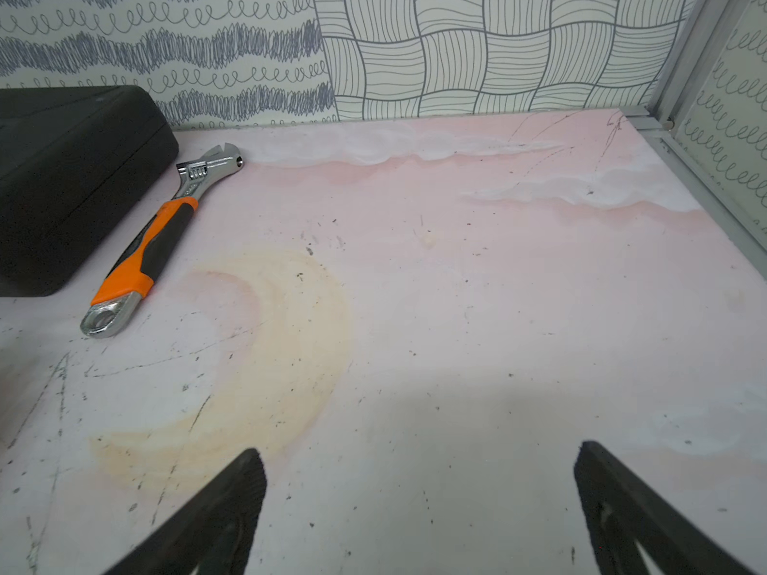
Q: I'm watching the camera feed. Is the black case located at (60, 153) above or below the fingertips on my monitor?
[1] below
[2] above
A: 2
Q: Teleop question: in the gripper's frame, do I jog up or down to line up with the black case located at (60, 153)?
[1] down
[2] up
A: 2
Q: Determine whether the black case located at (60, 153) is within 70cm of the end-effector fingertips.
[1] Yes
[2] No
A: 1
